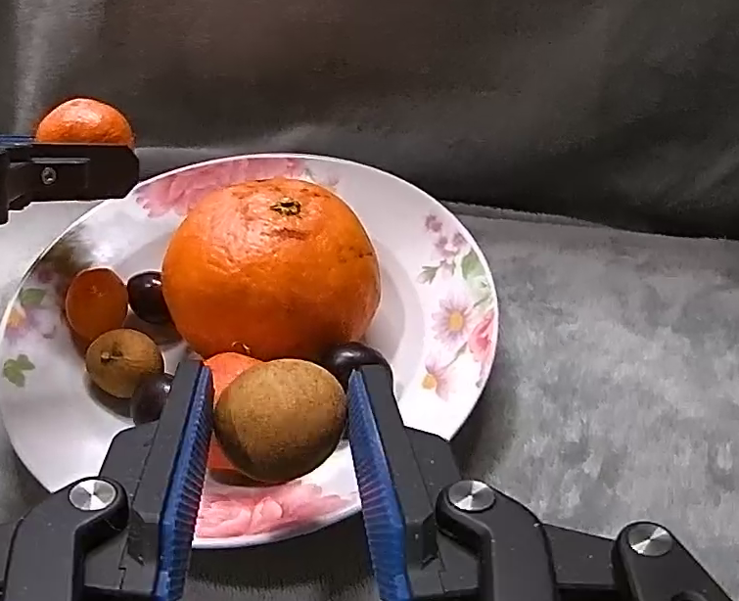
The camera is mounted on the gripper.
Which of the small longan @ (124, 360) and the grey blanket @ (369, 3) is at the front, depth-wise? Answer in a sentence. -> Comparing how far the small longan @ (124, 360) and the grey blanket @ (369, 3) are from the camera, the nearer is the small longan.
Which of the kumquat @ (97, 299) and the brown longan @ (281, 419) is at the front, depth-wise? Answer in a sentence. -> Comparing how far the kumquat @ (97, 299) and the brown longan @ (281, 419) are from the camera, the nearer is the brown longan.
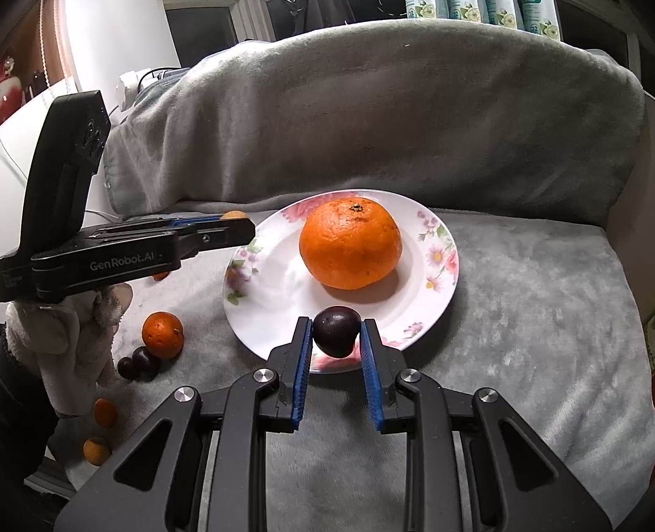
Which of the white floral plate @ (271, 298) and the large orange @ (350, 243) is at the front, depth-wise? Answer in a sentence. -> Comparing how far the white floral plate @ (271, 298) and the large orange @ (350, 243) are from the camera, the nearer is the large orange.
Which of pixel (192, 271) and pixel (505, 381) is at the front, depth-wise? Answer in a sentence. -> Comparing how far pixel (192, 271) and pixel (505, 381) are from the camera, the nearer is pixel (505, 381).
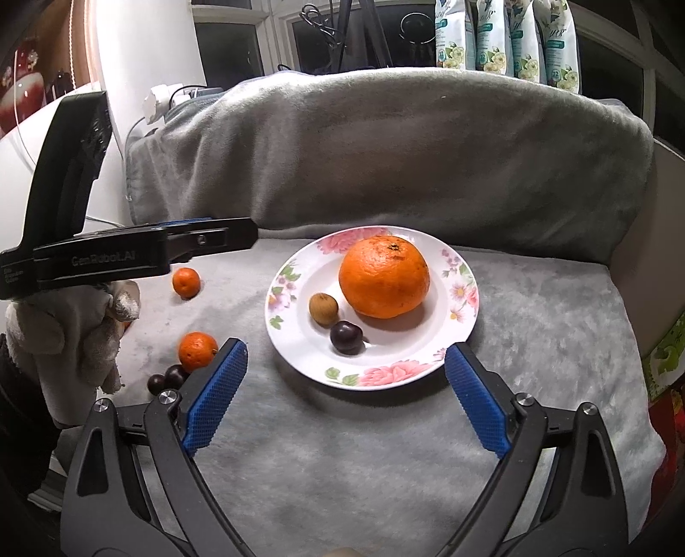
Which of the dark plum @ (346, 337) and the grey blanket @ (343, 450) is at the front, depth-wise? Answer in a sentence. -> Comparing how far the dark plum @ (346, 337) and the grey blanket @ (343, 450) are from the camera, the nearer is the grey blanket.
Which of pixel (213, 270) and pixel (421, 103) is at the front, depth-wise? Answer in a sentence. -> Comparing how far pixel (213, 270) and pixel (421, 103) are from the camera, the nearer is pixel (421, 103).
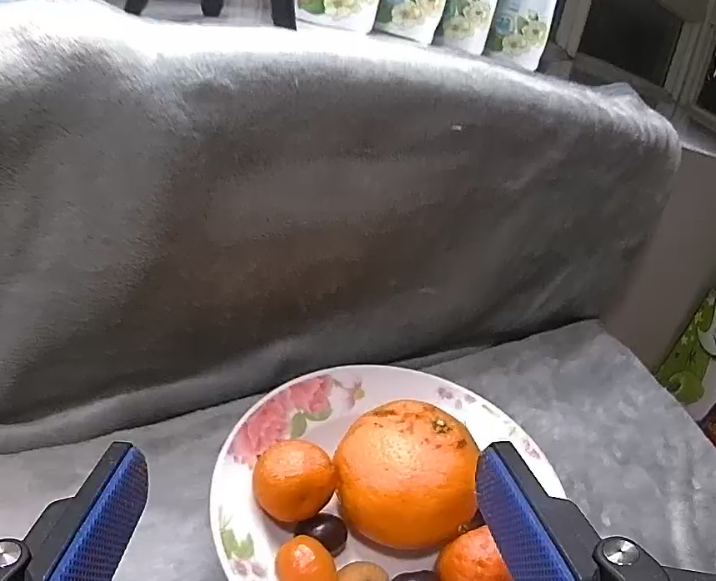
Which of pixel (177, 543) and pixel (664, 166) is at the front, depth-wise? Answer in a sentence. -> Comparing how far pixel (177, 543) and pixel (664, 166) are from the camera, the nearer is pixel (177, 543).
Which of pixel (195, 68) and pixel (455, 293) is at the front, depth-wise? Answer in a sentence. -> Comparing how far pixel (195, 68) and pixel (455, 293) are from the camera, the nearer is pixel (195, 68).
